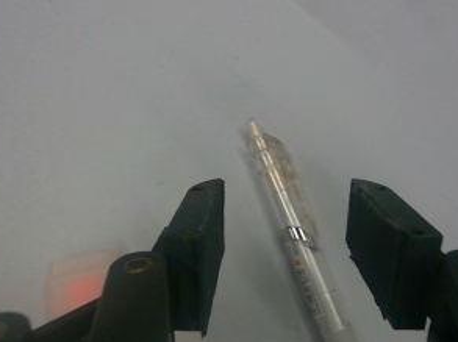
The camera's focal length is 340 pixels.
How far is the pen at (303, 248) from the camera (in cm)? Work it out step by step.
Actual size: about 1.4 cm
Edges: (286, 255), (315, 244)
Apparent size = sqrt((315 - 286)^2 + (255 - 244)^2) = 31 px
Depth = focal length * actual size / apparent size = 340 * 1.4 / 31 = 15.4 cm
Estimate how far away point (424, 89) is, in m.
0.188
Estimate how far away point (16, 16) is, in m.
0.170
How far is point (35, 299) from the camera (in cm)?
12.6
